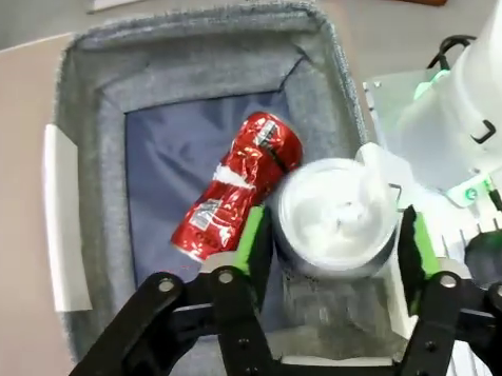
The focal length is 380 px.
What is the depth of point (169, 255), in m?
0.301
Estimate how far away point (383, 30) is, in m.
1.521
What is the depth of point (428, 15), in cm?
157.7
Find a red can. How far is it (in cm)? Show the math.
Pixel: (266, 151)
Opposite edges: (194, 258), (284, 123)
Apparent size = √((284 − 194)² + (258 − 123)²) = 162 px
Actual size ≈ 12.6 cm
Depth = focal length × actual size ÷ apparent size = 380 × 12.6 ÷ 162 = 29.6 cm
